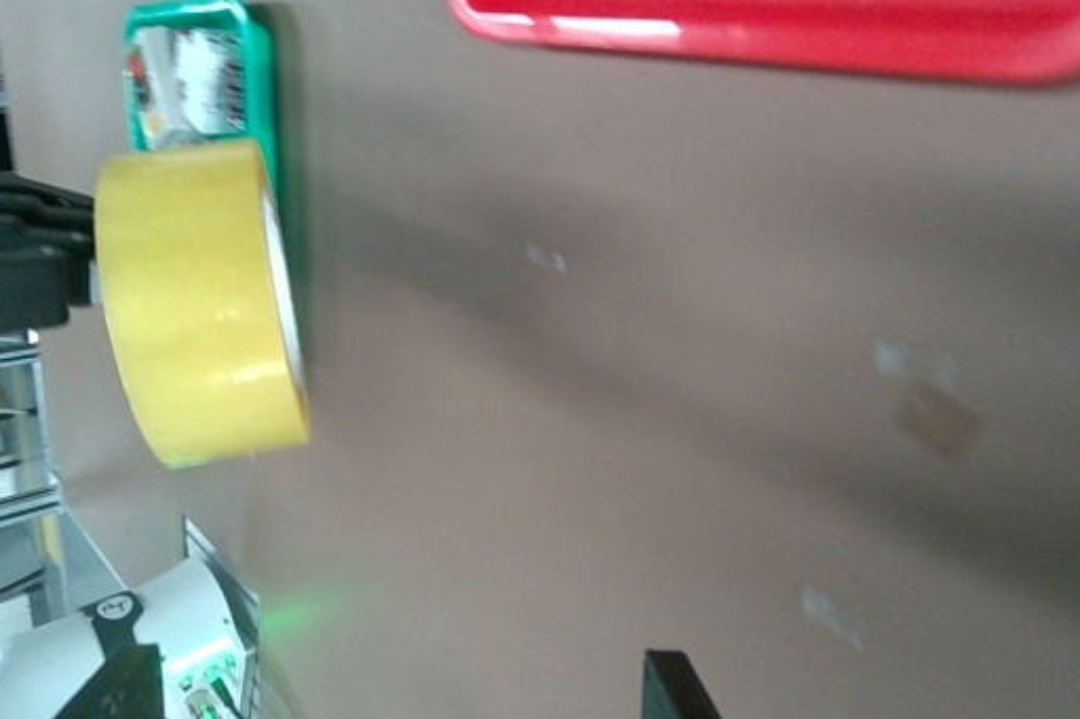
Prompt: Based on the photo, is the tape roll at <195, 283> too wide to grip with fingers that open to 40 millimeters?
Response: Yes.

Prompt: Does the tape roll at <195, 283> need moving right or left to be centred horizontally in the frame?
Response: Right.

